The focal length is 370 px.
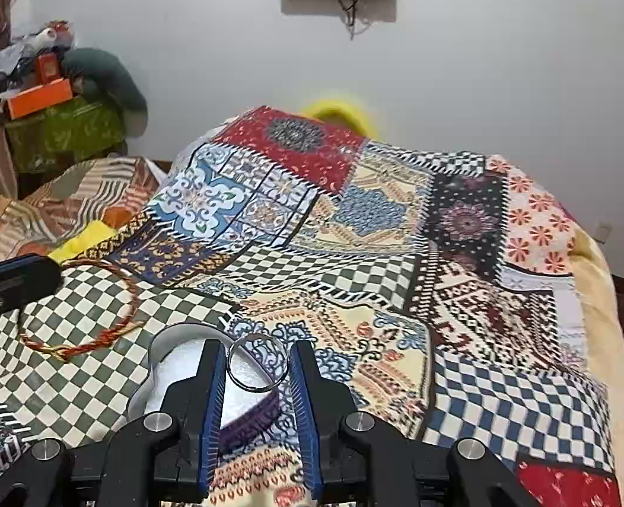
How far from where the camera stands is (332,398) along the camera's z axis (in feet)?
0.297

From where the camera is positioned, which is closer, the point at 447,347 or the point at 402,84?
the point at 447,347

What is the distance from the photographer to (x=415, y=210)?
1.992 feet

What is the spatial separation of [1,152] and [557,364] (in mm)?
2051

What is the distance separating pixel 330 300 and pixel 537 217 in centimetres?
43.5

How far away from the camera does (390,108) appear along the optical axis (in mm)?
1277

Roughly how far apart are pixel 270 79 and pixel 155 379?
1.341 meters

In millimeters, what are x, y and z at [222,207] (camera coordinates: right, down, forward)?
(-128, -67, 517)

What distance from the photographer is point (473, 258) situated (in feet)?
1.678

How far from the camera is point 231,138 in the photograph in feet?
2.010

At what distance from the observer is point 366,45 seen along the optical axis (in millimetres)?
1161

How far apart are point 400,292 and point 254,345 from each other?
0.522 ft

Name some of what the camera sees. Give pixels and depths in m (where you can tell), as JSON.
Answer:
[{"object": "white jewelry holder", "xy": [175, 363], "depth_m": 0.244}, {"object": "purple bangle", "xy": [257, 364]}]

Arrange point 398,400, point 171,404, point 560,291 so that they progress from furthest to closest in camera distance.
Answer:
point 560,291
point 398,400
point 171,404

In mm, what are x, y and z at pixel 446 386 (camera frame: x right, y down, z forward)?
(105, 98, 252)

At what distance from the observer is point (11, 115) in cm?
102.8

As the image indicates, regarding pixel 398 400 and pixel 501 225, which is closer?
pixel 398 400

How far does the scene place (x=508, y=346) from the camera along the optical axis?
0.318 metres
